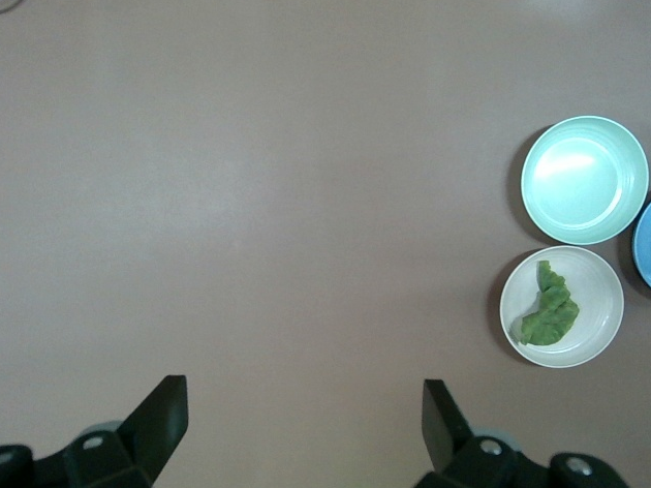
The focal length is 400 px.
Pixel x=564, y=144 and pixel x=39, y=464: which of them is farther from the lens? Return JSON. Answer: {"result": "pixel x=564, y=144"}
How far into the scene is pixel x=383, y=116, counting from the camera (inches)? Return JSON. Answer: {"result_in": 24.9}
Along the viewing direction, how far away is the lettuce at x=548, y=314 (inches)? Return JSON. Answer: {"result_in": 24.9}
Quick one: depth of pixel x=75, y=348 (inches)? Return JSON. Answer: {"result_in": 26.0}
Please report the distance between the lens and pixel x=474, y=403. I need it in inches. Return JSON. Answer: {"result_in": 26.1}
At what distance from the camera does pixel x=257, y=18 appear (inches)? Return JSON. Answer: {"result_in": 24.5}
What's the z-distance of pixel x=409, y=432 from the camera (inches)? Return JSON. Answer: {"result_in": 26.2}
